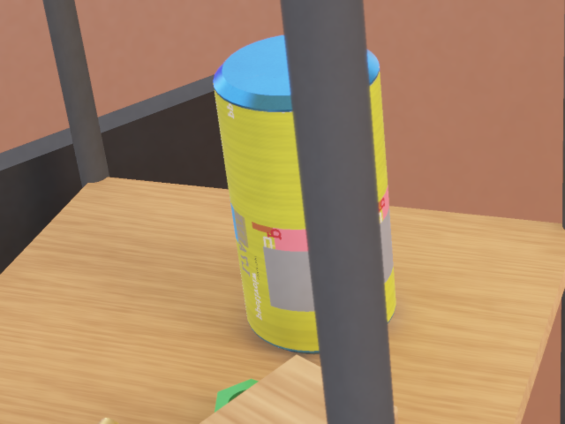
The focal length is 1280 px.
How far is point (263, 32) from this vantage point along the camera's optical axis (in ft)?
12.151

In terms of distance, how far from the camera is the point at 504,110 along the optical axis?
312.7 cm

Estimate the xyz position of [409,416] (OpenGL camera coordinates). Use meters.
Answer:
(0.050, -0.080, -0.501)

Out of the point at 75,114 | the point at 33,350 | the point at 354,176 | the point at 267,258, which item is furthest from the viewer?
the point at 75,114

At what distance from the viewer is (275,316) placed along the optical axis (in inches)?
20.98

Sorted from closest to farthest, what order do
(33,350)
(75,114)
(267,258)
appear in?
(267,258) < (33,350) < (75,114)

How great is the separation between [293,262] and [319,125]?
268mm

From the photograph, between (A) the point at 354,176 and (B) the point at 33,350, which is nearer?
(A) the point at 354,176

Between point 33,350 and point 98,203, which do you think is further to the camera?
point 98,203

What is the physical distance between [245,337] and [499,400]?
11.6 cm

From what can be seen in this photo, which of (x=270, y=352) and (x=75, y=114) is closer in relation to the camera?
(x=270, y=352)

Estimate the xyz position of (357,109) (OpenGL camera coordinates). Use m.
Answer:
(0.014, 0.020, -0.248)

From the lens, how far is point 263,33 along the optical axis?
12.133 ft

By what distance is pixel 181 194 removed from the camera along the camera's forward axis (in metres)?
0.671

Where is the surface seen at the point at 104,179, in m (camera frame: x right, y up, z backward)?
(-0.097, 0.018, -0.694)

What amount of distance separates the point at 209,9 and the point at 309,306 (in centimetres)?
344.8

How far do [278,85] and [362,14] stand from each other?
246 mm

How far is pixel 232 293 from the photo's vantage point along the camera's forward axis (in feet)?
1.926

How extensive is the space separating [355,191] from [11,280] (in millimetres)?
390

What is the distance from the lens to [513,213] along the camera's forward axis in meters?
2.721

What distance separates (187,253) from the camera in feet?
2.037

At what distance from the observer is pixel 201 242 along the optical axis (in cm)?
62.8

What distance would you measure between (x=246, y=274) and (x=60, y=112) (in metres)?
2.916
